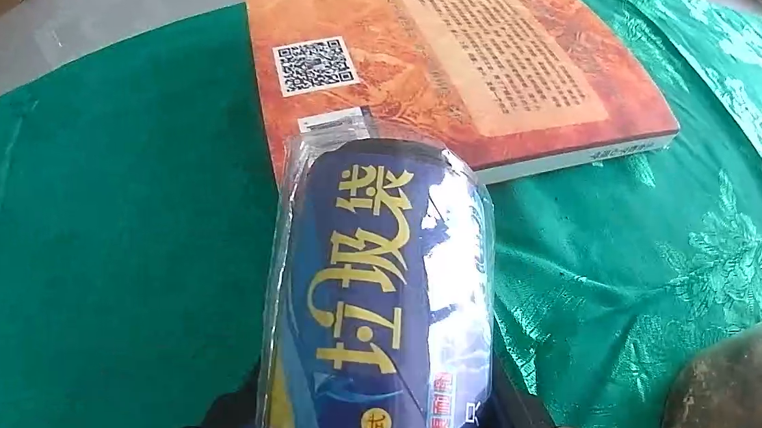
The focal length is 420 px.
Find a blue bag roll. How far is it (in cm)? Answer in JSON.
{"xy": [375, 392], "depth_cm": 8.1}
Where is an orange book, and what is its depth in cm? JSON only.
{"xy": [497, 64], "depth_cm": 17.8}
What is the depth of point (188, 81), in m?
0.205
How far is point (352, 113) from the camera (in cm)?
16.0
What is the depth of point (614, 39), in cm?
19.7
